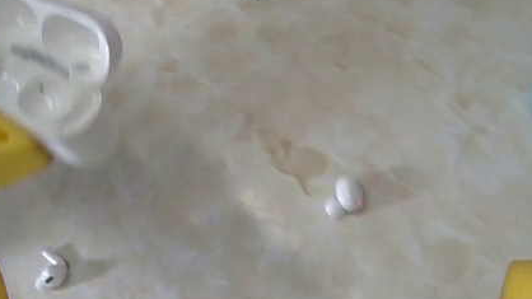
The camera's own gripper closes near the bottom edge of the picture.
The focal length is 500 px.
How far is the white charging case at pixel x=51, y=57 from the fingertips, broken down into sideways, up-down and forward-back?
[A] right: 66 millimetres, up: 13 millimetres, forward: 85 millimetres
[B] left: 66 millimetres, up: 13 millimetres, forward: 85 millimetres
[B] left: 66 millimetres, up: 13 millimetres, forward: 85 millimetres
gripper to the white earbud at pixel x=51, y=278: go left or go right?
[A] right
[B] left
[B] left
